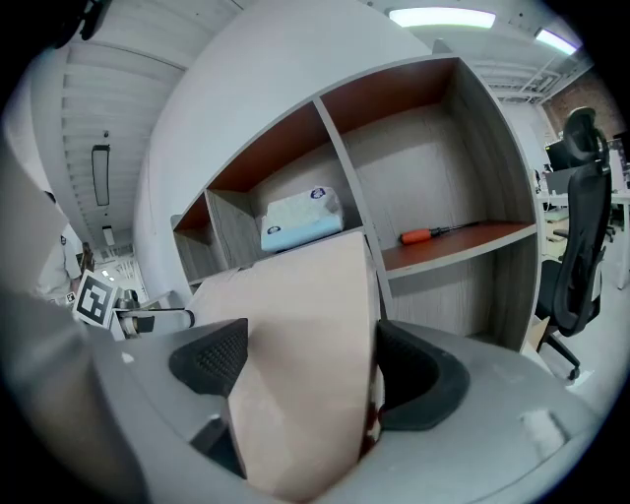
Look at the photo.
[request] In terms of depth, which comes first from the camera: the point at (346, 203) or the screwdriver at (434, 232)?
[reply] the screwdriver at (434, 232)
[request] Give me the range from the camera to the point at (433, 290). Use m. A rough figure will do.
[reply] 0.27 m
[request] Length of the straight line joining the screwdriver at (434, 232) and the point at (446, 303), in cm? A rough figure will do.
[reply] 17 cm
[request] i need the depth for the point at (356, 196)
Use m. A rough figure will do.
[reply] 0.18 m
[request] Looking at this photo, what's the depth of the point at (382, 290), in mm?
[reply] 186 mm
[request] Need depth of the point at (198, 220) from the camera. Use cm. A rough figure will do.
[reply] 45 cm
